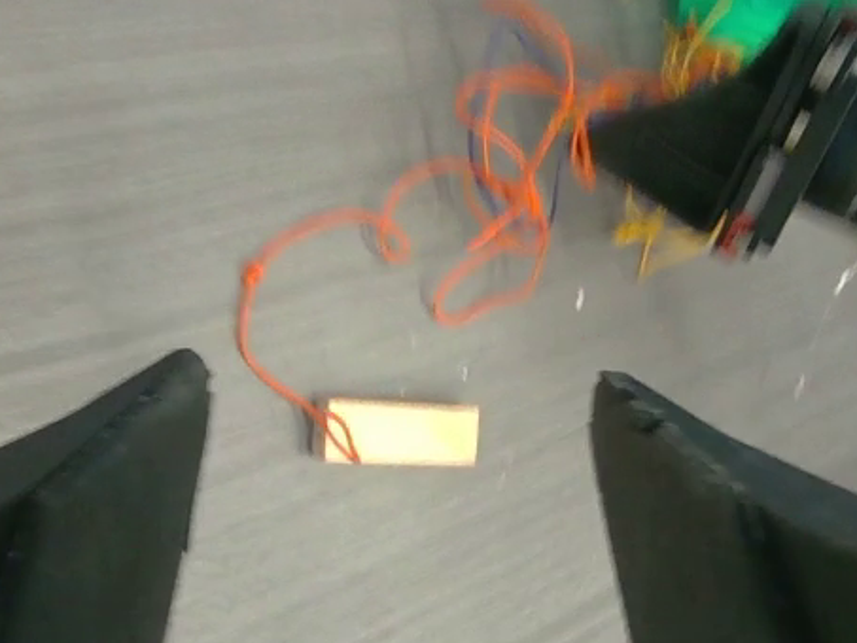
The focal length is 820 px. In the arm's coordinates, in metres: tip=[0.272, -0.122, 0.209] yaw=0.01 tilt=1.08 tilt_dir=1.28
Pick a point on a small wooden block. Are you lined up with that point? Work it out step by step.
Small wooden block: pixel (405, 432)
Going straight down, the gripper lands at: (156, 384)
Offset right in the picture ~ 0.104 m
Offset up in the picture ~ -0.020 m
Picture right, in the arm's axes = (cos(yaw), sin(yaw)) = (cos(0.01), sin(0.01)) = (1.000, 0.010)
Picture up, in the arm's axes = (-sin(yaw), cos(yaw)) = (-0.010, 1.000)
Move = offset right * picture right + offset up * picture up = 0.104 * (1.000, 0.010) + (-0.020) * (-0.010, 1.000) = (0.104, -0.019) m
Goal = tip + move = (0.272, -0.122) + (0.104, -0.019) = (0.376, -0.141) m
Distance to move = sqrt(0.104**2 + (-0.019)**2) = 0.106 m
Lined up (within 0.02 m)? 0.106 >= 0.02, so no
